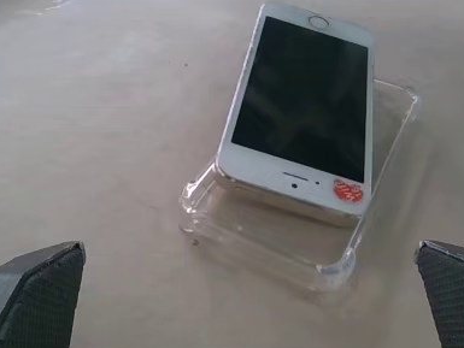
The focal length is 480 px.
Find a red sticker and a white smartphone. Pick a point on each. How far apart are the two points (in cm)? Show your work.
Red sticker: pixel (350, 193), depth ≈ 16.2 cm
White smartphone: pixel (297, 141), depth ≈ 17.2 cm
Difference in the image plane ≈ 2.5 cm
Depth difference = 17.2 - 16.2 = 1.0 cm
Total distance = sqrt(difference in the image plane^2 + depth difference^2) = sqrt(2.5^2 + 1.0^2) = 2.7 cm
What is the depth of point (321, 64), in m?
0.199
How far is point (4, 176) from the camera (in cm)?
16.8
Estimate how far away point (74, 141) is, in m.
0.183
